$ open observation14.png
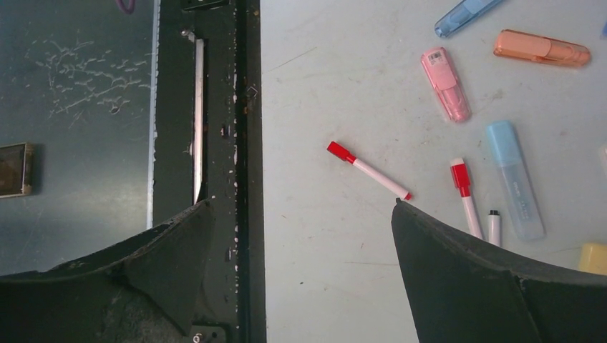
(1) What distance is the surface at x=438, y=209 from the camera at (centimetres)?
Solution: 32.5 cm
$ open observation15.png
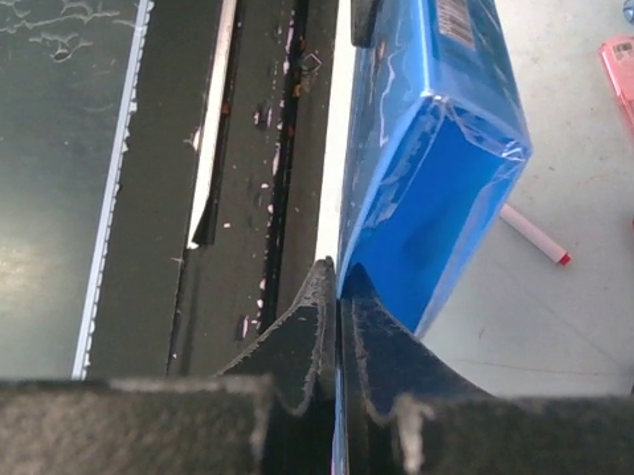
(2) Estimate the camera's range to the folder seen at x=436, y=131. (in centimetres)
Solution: 7.9 cm
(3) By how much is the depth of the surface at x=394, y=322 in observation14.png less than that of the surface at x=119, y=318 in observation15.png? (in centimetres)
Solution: 8.7 cm
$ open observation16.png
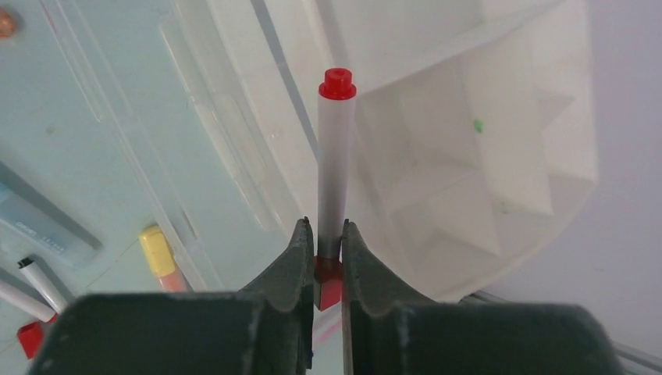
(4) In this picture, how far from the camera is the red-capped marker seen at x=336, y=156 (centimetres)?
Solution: 9.8 cm
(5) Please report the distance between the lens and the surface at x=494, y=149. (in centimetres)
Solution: 22.6 cm
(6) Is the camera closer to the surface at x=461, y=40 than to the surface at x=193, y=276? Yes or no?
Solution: Yes
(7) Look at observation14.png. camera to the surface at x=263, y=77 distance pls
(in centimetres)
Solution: 39.4 cm
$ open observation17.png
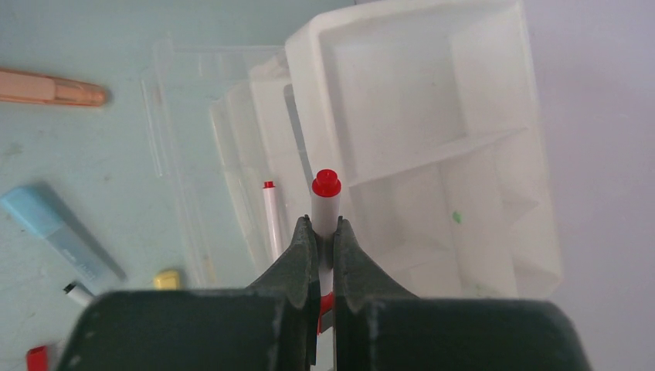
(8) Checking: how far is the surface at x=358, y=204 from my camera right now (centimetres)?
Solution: 22.2 cm
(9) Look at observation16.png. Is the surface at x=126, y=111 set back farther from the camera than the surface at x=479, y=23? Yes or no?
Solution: Yes
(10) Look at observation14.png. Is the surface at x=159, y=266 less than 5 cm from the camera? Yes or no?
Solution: No
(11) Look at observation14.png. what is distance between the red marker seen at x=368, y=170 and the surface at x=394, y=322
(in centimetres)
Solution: 16.3 cm
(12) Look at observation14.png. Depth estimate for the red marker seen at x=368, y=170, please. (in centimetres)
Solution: 34.0 cm
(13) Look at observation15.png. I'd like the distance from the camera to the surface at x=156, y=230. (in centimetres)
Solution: 41.8 cm
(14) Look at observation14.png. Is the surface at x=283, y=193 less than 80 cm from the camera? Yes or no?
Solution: Yes
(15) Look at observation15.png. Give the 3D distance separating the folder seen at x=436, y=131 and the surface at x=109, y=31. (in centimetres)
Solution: 44.9 cm
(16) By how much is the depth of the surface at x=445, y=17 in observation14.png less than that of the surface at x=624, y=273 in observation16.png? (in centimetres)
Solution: 7.5 cm
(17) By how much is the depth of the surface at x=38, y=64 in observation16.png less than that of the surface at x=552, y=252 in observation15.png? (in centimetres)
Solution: 11.2 cm
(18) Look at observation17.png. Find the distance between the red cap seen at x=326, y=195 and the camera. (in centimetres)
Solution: 10.8 cm
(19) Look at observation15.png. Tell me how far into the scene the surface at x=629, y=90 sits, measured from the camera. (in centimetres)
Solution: 37.3 cm
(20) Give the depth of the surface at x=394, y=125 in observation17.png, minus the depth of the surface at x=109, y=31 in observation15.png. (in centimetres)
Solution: -20.9 cm
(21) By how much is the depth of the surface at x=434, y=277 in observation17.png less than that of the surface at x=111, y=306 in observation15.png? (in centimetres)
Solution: 17.0 cm
